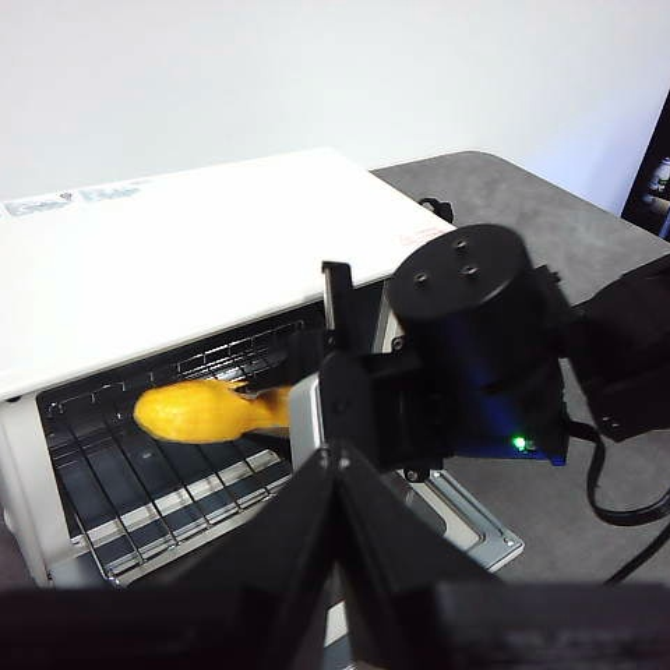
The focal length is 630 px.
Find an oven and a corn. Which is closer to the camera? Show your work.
Oven: at (158, 251), depth: about 42.5 cm
Corn: at (200, 411), depth: about 37.4 cm
Compare the depths: 37.4 < 42.5
Closer: corn
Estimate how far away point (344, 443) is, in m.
0.13
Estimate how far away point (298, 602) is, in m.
0.08
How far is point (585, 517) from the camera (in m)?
0.54
